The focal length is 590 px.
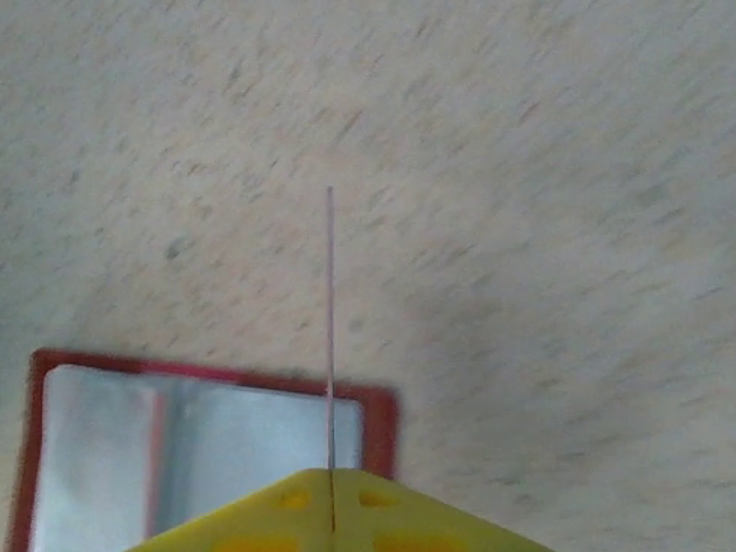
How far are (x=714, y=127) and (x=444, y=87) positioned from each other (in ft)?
0.265

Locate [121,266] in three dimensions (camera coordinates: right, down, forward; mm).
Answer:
(-102, -4, 236)

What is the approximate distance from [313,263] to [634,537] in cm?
12.9

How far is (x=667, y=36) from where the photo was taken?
7.19 inches

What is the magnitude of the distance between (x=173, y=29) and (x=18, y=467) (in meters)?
0.198

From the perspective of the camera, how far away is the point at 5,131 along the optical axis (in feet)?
0.877

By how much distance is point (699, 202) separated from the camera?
0.175 metres

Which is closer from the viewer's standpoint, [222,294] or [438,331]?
[438,331]

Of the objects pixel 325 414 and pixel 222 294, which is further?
pixel 222 294

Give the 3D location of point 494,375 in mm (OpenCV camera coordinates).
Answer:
(39, 31, 186)

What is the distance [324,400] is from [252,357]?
34mm

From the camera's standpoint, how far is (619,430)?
174 millimetres

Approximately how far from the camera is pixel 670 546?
0.166 m

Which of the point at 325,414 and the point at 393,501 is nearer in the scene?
the point at 393,501

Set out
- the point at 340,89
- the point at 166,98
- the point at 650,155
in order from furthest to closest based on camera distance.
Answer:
the point at 166,98 > the point at 340,89 > the point at 650,155

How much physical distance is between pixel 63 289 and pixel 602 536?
222 mm

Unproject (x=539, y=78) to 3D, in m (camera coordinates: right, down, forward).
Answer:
(0.055, -0.063, 0.193)

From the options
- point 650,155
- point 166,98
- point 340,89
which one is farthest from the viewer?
point 166,98

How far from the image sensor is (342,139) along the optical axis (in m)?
0.212

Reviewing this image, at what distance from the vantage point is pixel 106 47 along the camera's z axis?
25.3cm

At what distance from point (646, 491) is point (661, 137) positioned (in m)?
0.102

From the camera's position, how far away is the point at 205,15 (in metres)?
0.238

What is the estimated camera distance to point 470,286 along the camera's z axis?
0.629 feet
